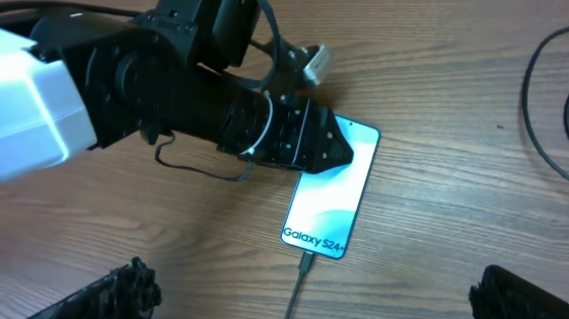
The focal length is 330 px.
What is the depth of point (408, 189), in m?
0.376
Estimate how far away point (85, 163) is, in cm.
50.4
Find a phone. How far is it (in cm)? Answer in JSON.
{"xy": [323, 209], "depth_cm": 38.9}
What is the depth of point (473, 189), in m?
0.359
